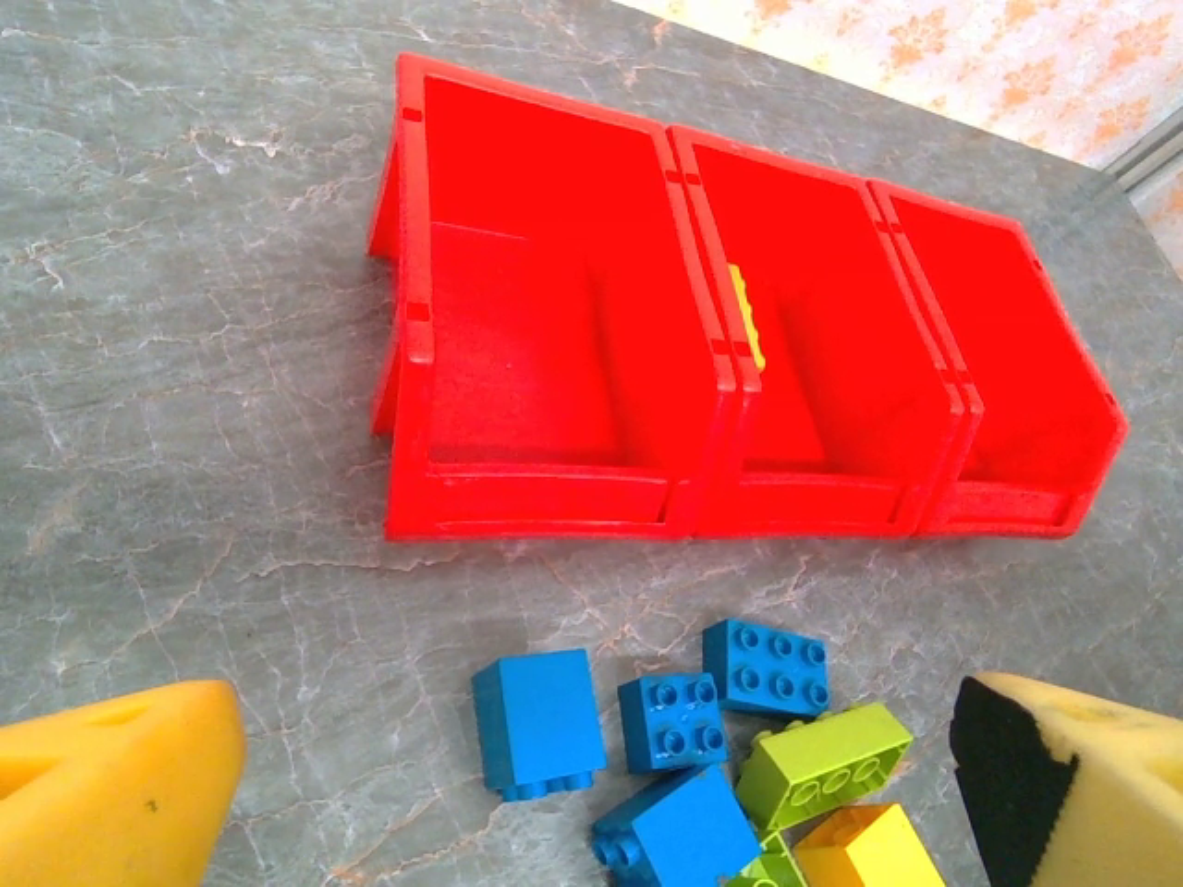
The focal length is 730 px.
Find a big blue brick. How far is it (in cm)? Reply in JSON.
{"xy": [536, 701], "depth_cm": 23.5}
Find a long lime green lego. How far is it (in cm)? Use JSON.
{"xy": [806, 767], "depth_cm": 25.7}
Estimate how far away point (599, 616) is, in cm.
29.0
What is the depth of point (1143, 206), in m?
0.77
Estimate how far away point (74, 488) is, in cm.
23.6
